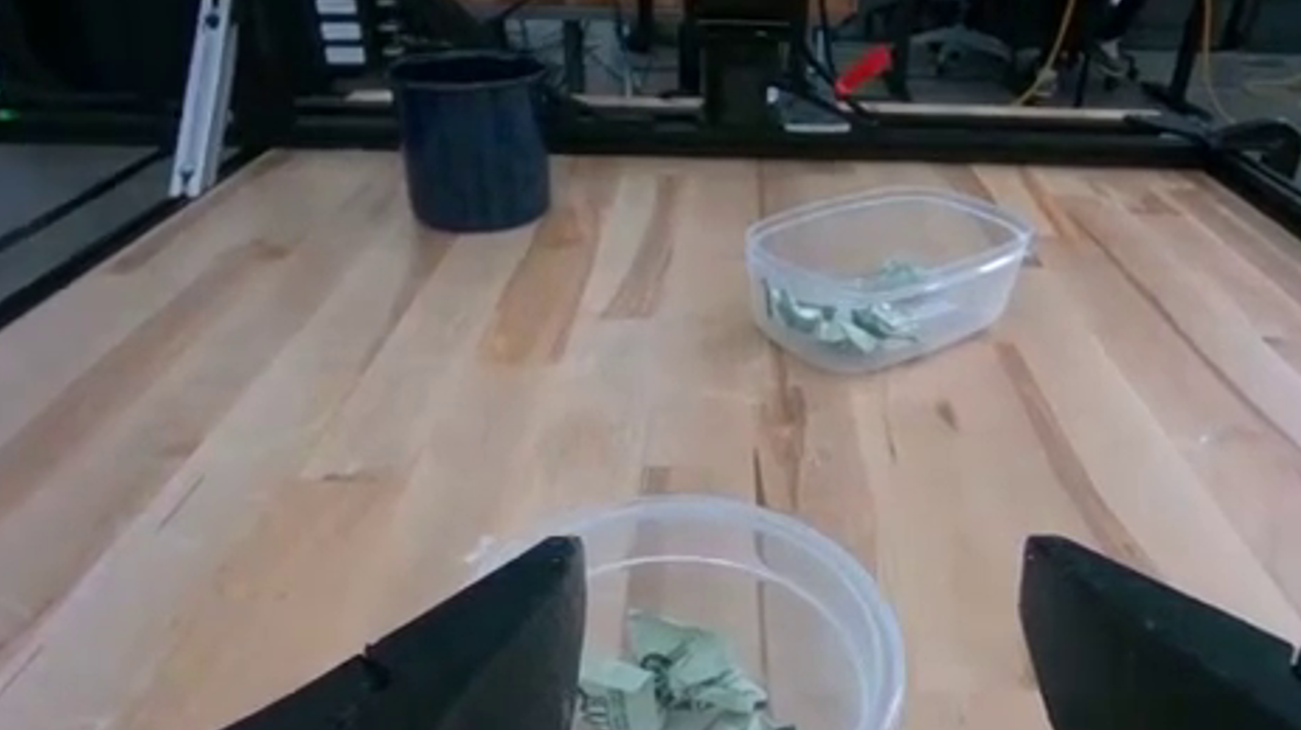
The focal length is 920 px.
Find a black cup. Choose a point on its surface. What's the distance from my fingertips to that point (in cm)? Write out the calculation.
Where the fingertips would meet: at (824, 586), depth ≈ 10.9 cm
Black cup: at (470, 138), depth ≈ 52.7 cm
Ahead = object depth - fingertip depth = 52.7 - 10.9 = 41.8 cm
Right of the fingertips ≈ -16.3 cm
Down from the fingertips ≈ -18.7 cm
Total distance = sqrt(ahead^2 + right^2 + down^2) = sqrt(41.8^2 + (-16.3)^2 + (-18.7)^2) = 48.6 cm
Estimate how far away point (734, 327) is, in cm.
46.0
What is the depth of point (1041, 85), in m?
3.667
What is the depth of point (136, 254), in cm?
51.8
